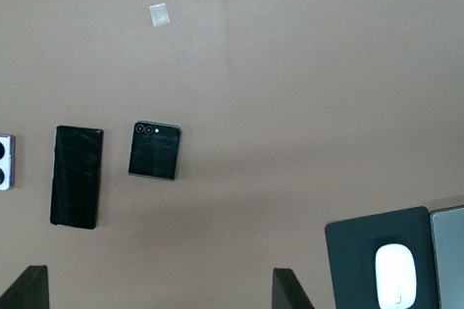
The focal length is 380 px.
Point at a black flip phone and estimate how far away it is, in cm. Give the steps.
Position in the image: (78, 145)
Edges: (72, 225), (80, 128)
Size in pixels = sqrt((80 - 72)**2 + (225 - 128)**2) = 97 px
Real size ~ 15.4 cm
Distance from the camera = focal length * real size / size in pixels = 380 * 15.4 / 97 = 60.3 cm
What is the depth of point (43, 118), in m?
0.581
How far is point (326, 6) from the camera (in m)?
0.547
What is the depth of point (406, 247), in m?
0.590
